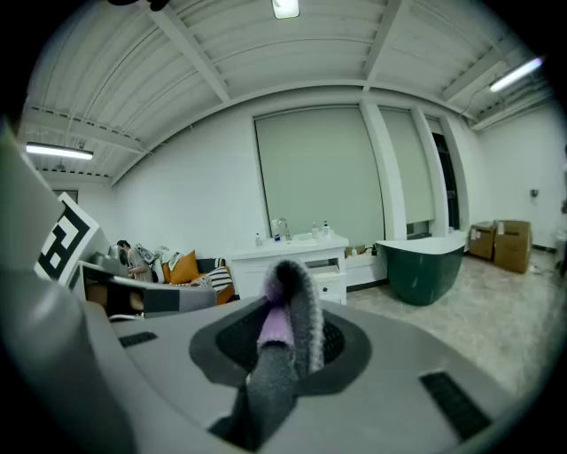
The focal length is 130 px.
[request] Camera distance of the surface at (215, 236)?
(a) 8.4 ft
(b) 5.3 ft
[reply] b
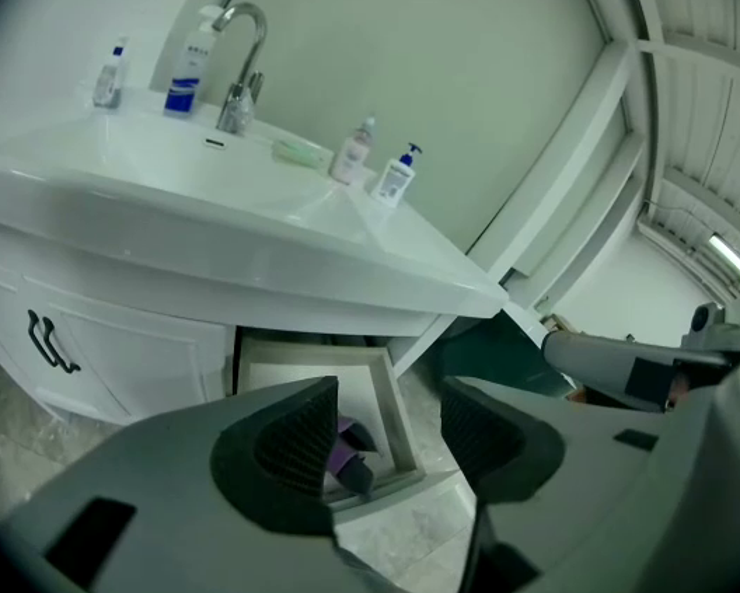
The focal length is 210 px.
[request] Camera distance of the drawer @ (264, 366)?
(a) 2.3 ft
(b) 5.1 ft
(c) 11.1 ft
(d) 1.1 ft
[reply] d
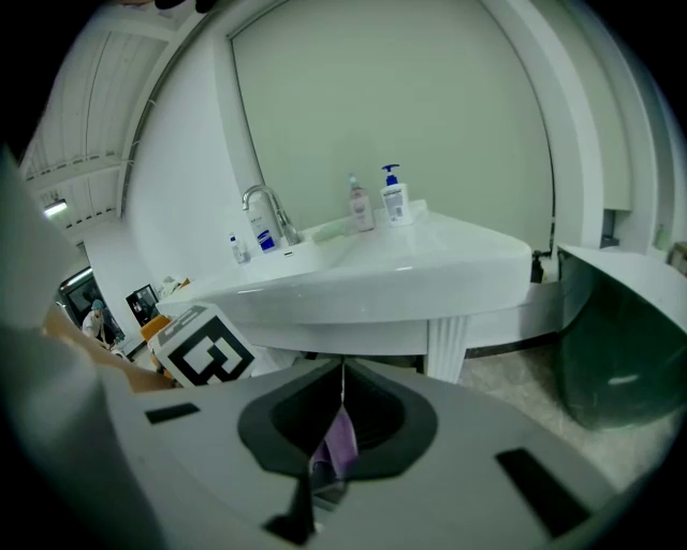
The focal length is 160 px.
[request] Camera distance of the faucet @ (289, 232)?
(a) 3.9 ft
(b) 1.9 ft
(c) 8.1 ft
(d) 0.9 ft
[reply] b
